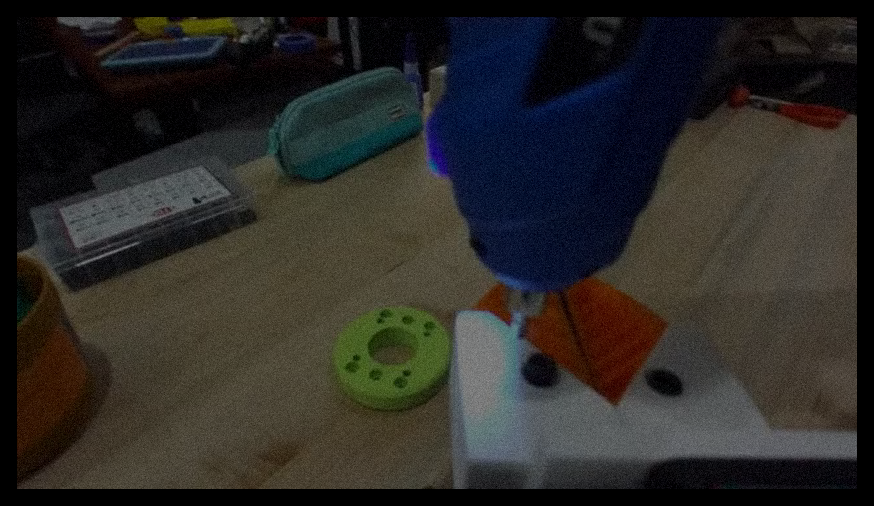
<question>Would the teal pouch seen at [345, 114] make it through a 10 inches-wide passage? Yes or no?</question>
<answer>Yes</answer>
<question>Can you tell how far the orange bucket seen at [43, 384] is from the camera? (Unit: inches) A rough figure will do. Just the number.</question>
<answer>12</answer>
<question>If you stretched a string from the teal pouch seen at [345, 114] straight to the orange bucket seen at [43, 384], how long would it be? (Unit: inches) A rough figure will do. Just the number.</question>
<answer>17</answer>
